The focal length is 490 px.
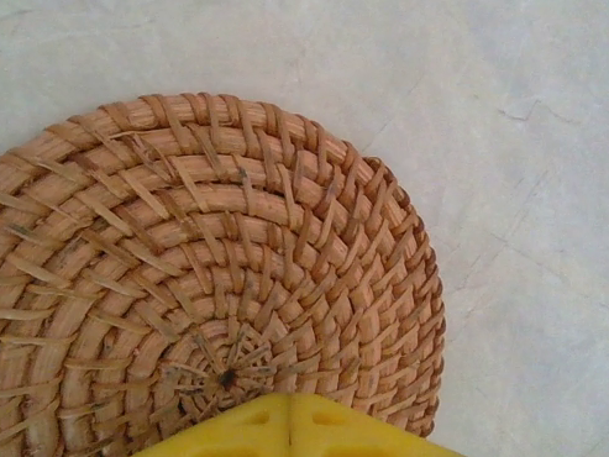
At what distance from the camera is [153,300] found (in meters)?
0.081

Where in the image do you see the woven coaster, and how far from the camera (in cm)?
(169, 273), 8.0 cm

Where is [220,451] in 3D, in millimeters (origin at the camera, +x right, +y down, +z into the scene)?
(-12, 32, 69)

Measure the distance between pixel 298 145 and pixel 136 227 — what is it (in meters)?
0.033

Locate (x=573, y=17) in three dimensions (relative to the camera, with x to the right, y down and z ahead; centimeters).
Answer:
(7.2, -5.6, 13.2)

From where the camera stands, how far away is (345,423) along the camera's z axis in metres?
0.076

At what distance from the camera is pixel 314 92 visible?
9.7 cm

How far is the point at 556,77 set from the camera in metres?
0.130

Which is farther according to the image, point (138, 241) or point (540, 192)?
point (540, 192)

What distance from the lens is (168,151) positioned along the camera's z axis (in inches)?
3.14

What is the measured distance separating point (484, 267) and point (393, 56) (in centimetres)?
5.6

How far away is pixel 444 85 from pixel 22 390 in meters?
0.103

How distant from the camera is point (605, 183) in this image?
0.143 m

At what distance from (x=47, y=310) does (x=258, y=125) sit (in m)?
0.046

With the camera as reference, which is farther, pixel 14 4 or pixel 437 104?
pixel 437 104

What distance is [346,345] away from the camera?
0.097m

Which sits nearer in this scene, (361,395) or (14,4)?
(14,4)

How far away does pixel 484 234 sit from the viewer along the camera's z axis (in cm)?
12.2
